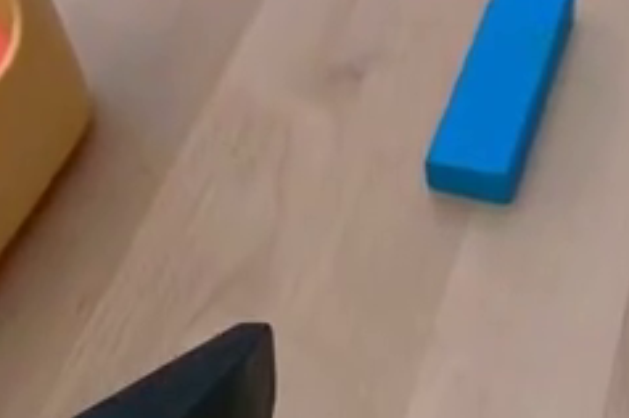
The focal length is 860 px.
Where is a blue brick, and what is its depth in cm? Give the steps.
Position in the image: (487, 130)
Edge pixels: (460, 71), (546, 100)
Span in the image = sqrt((546 - 460)^2 + (100 - 71)^2) = 91 px
Actual span: about 2.6 cm
Distance = focal length * actual span / span in the image = 860 * 2.6 / 91 = 24.6 cm
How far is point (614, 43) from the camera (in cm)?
26.8
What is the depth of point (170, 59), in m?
0.286
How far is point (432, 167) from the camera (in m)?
0.237
